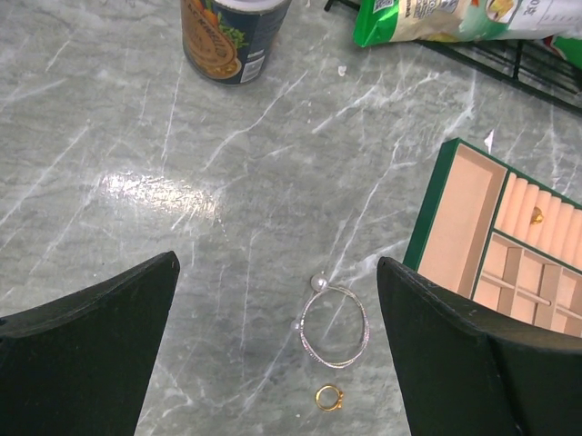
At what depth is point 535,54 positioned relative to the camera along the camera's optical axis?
0.39m

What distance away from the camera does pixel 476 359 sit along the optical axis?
0.07m

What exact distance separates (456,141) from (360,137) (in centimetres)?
9.3

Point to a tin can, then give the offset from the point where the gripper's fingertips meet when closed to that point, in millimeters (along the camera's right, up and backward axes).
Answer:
(231,36), offset (-32, 136, -78)

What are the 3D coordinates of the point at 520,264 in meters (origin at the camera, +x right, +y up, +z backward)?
(0.230, -0.044, -0.351)

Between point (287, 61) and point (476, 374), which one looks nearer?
point (476, 374)

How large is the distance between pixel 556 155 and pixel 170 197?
416mm

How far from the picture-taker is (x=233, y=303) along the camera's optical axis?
0.977ft

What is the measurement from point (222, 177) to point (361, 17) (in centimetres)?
17.2

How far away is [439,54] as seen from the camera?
364 mm

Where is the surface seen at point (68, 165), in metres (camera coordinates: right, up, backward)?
(-0.170, 0.042, -0.271)

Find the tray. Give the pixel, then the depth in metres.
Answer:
(455, 227), 0.351 metres

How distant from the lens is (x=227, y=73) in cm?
27.7

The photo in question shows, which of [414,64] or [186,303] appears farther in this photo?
[414,64]

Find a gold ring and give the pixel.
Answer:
(329,397)

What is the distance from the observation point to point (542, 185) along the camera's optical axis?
0.36 meters

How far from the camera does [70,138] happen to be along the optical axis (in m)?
0.27

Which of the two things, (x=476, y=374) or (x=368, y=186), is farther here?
(x=368, y=186)

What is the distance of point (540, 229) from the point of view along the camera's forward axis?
0.36m

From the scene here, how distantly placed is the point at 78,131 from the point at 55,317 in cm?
24.2
